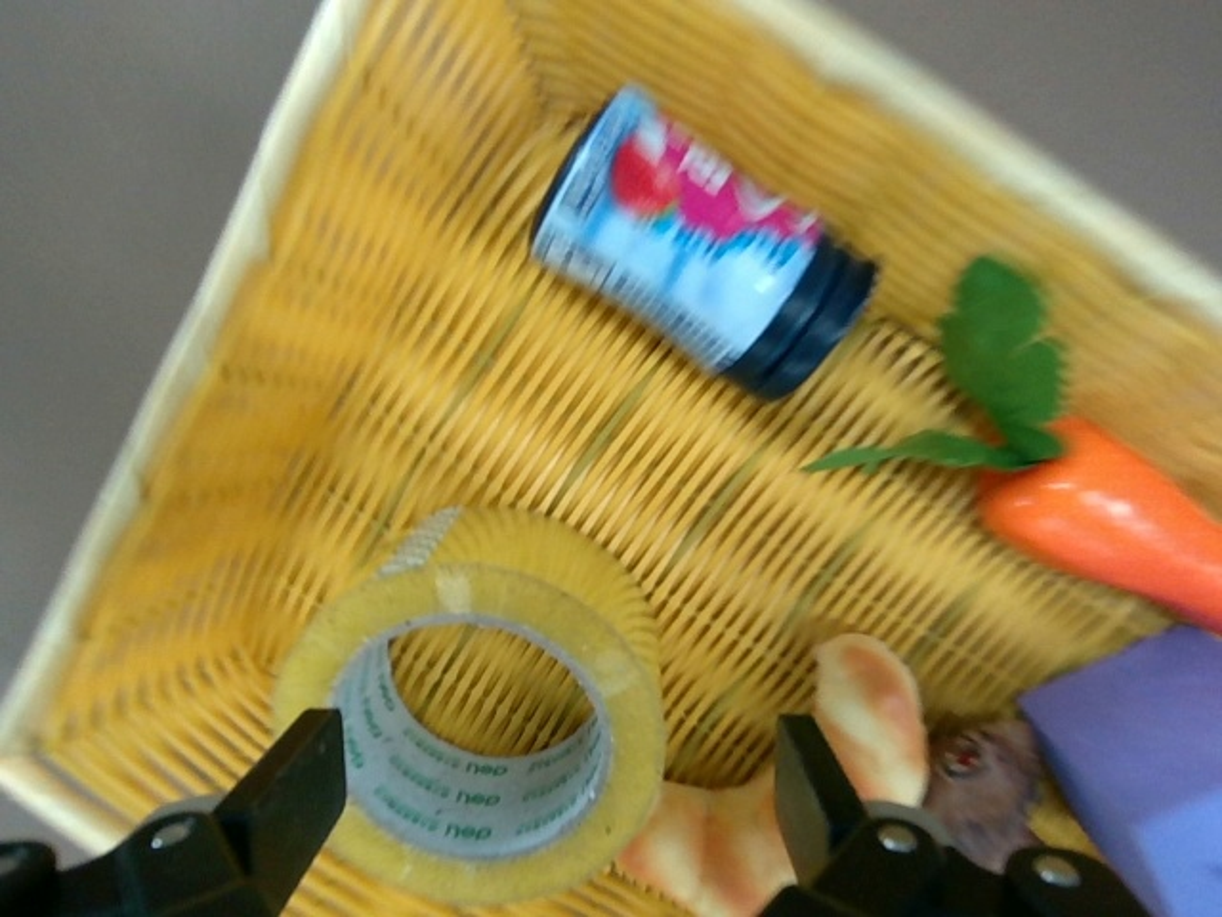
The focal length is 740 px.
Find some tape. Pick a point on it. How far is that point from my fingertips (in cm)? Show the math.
Where the fingertips would meet: pixel (567, 730), depth ≈ 16.4 cm
Tape: pixel (537, 610), depth ≈ 19.8 cm
Ahead = object depth - fingertip depth = 19.8 - 16.4 = 3.4 cm
Right of the fingertips ≈ -1.0 cm
Down from the fingertips ≈ -2.0 cm
Total distance = √(ahead² + right² + down²) = √(3.4² + (-1.0)² + (-2.0)²) = 4.1 cm
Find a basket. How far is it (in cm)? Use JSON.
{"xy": [375, 367], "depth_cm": 23.2}
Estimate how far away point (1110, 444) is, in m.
0.204
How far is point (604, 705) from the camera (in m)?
0.204
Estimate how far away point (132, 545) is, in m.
0.197
